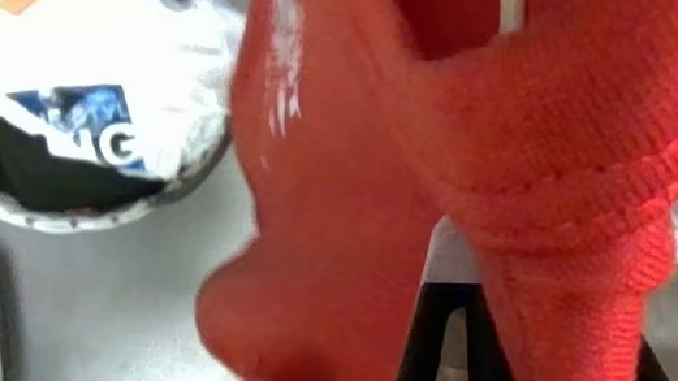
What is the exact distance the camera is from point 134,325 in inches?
51.25

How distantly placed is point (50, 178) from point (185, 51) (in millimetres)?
209

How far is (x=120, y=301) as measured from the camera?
4.273ft

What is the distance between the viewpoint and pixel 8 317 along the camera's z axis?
1.275m

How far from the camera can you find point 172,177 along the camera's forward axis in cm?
98.5

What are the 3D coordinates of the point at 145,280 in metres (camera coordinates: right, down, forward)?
(-0.287, 0.138, 1.309)

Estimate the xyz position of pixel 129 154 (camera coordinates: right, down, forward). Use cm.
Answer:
(-22.9, -3.8, 98.2)

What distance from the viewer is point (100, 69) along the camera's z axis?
977 mm

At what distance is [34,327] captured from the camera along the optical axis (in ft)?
4.205

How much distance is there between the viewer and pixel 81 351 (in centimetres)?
129.0

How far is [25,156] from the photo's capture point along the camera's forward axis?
0.994m

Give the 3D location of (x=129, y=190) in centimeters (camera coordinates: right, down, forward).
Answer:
(-23.3, 0.2, 99.5)

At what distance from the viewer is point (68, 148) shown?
0.981 m
